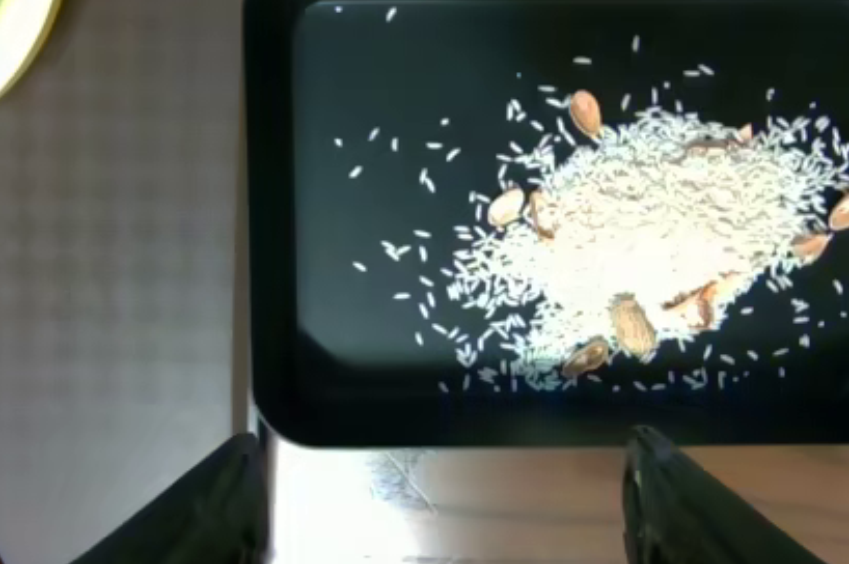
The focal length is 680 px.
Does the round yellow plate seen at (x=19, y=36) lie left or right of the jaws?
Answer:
Left, I think.
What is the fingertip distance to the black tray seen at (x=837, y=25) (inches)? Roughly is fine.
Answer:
11 inches, roughly.
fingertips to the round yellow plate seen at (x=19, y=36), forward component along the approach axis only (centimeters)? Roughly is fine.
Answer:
The round yellow plate seen at (x=19, y=36): 21 centimeters.
